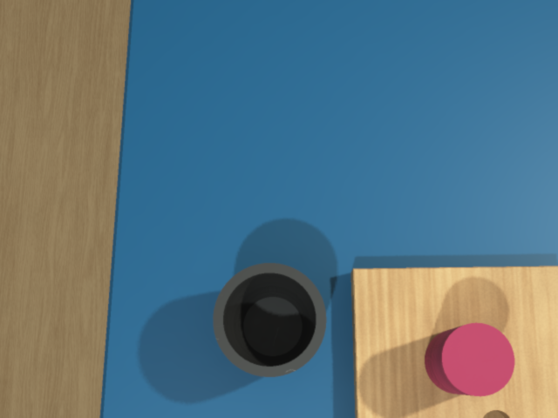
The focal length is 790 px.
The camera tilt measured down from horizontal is 78 degrees.
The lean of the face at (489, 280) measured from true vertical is 90 degrees.
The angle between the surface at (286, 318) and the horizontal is 0 degrees.
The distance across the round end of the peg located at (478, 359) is 2.9 cm.
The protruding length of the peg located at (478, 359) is 4.3 cm.
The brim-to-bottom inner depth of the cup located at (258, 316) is 4.6 cm.
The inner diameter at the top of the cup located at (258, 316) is 3.8 cm.
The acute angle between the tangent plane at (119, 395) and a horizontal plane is 0 degrees.
